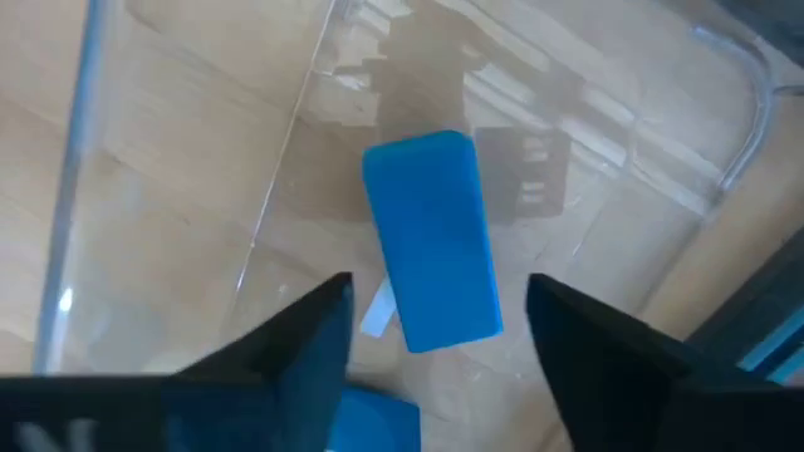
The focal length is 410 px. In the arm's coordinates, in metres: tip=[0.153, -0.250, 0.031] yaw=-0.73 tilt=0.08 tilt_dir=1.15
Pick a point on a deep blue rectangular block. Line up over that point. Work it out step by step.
Deep blue rectangular block: pixel (434, 239)
Where the gripper would land: (437, 275)
Offset right in the image: about -0.001 m
Offset up in the image: about 0.012 m
Image right, in the arm's axes = (cos(yaw), sin(yaw)) = (cos(-0.73), sin(-0.73)) = (0.745, -0.667)
Image up, in the arm's axes = (-sin(yaw), cos(yaw)) = (0.667, 0.745)
Move = offset right * image right + offset up * image up = -0.001 * (0.745, -0.667) + 0.012 * (0.667, 0.745) = (0.007, 0.010) m
Goal = tip + move = (0.153, -0.250) + (0.007, 0.010) = (0.160, -0.240) m
Length of the move = sqrt(0.007^2 + 0.010^2) = 0.012 m
Lined up already (within 0.02 m)? 0.012 < 0.02, so yes
